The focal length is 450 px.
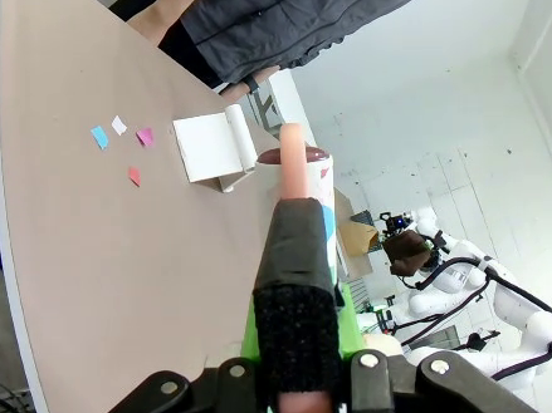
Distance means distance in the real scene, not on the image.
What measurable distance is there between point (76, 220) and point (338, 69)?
3.815 meters

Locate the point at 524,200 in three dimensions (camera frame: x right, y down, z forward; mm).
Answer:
(2285, -51, 3749)

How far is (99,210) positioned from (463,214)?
4051 millimetres

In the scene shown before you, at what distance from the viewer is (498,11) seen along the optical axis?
3242mm

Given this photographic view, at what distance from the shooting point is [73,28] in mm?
482

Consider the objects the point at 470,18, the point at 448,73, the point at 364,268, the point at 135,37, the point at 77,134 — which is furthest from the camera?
the point at 448,73

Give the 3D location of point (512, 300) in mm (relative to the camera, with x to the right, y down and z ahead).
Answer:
(685, 275, 1178)

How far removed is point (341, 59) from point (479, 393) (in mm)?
3953

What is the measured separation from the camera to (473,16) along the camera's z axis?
331.8 centimetres

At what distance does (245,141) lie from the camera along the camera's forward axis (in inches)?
26.93

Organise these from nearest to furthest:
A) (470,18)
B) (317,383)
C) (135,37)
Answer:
(317,383)
(135,37)
(470,18)

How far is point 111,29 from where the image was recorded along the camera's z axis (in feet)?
1.868

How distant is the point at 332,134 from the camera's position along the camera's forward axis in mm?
4577

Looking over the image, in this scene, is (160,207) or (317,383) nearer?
(317,383)

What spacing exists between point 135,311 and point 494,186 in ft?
13.443

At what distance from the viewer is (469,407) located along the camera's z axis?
0.092m

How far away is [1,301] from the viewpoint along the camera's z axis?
44.43 inches

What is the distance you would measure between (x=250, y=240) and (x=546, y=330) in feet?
2.656

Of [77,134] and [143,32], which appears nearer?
[77,134]

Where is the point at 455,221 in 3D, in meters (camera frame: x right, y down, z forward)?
(1.679, 0.144, 4.015)

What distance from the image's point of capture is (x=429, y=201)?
414.2 centimetres

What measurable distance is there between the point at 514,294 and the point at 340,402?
1281mm

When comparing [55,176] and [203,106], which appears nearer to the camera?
[55,176]
